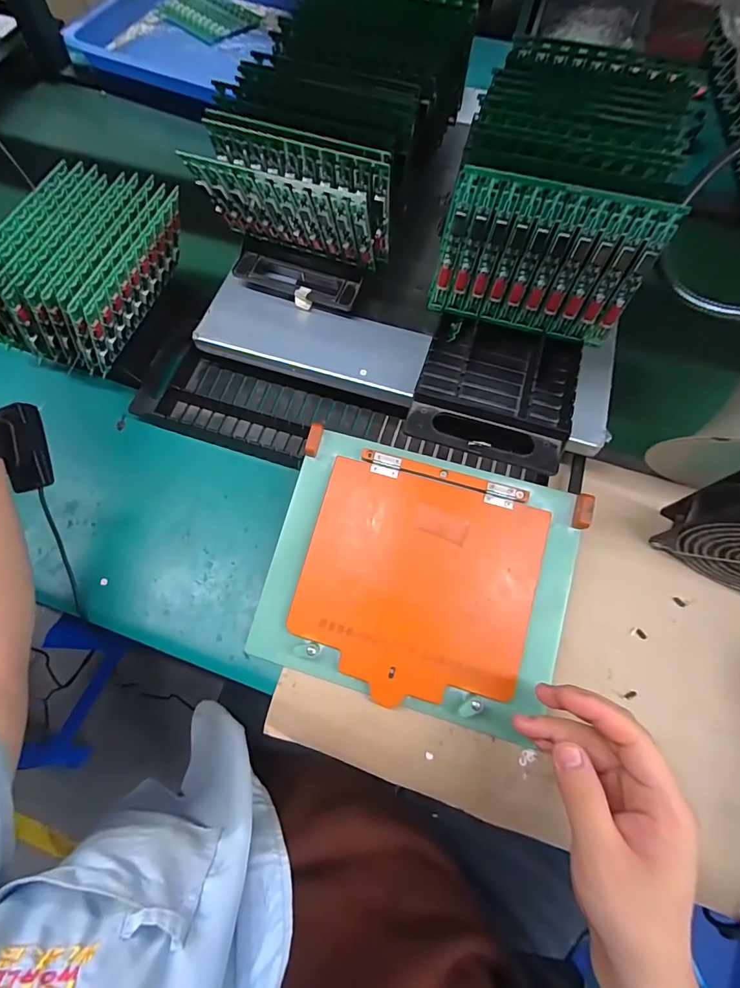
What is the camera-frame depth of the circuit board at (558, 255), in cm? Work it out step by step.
Opposite edges: (444, 222), (655, 263)
Physical size across the view ≈ 18.4 cm
Apparent size = sqrt((655 - 444)^2 + (263 - 222)^2) = 215 px
Focal length ≈ 440 px
Distance = focal length * physical size / apparent size = 440 * 18.4 / 215 = 37.7 cm
